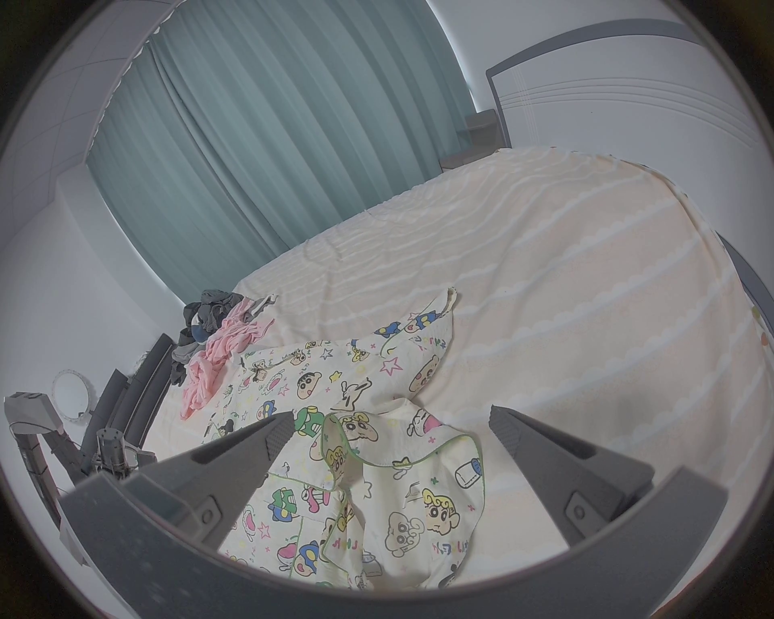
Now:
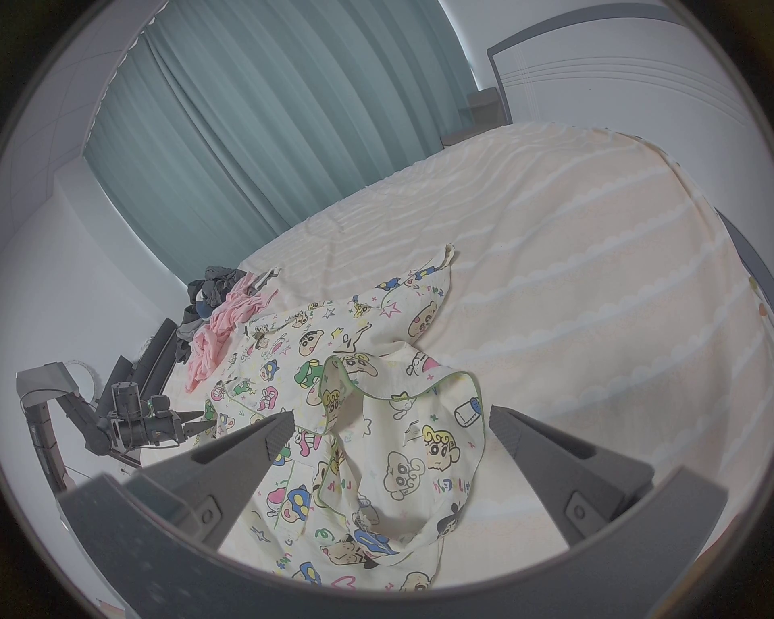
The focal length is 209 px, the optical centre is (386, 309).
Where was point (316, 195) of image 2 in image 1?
[315, 218]
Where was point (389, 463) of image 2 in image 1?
[390, 524]
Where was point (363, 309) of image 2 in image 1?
[361, 353]
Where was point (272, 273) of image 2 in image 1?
[269, 300]
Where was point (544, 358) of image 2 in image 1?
[547, 418]
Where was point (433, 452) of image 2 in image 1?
[433, 515]
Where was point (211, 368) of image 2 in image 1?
[206, 398]
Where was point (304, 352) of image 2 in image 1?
[303, 395]
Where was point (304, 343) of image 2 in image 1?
[302, 386]
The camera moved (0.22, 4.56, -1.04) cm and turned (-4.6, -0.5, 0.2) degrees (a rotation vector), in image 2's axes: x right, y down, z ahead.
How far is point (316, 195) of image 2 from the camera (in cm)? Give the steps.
Match in image 1: (315, 218)
Lens distortion: too large to triangulate
Depth ≈ 131.7 cm
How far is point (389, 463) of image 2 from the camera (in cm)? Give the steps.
Match in image 1: (390, 524)
Lens distortion: too large to triangulate
Depth ≈ 16.8 cm
